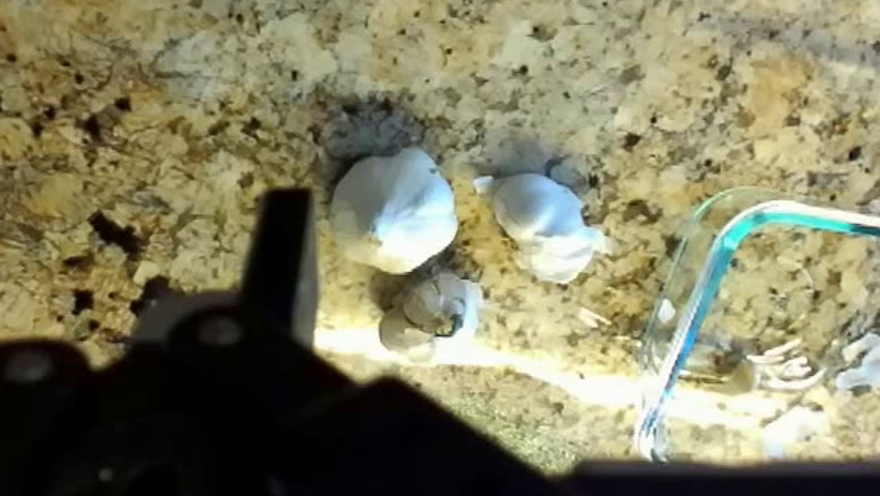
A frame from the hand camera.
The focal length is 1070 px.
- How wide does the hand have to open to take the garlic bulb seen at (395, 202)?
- About 2.4 inches across.
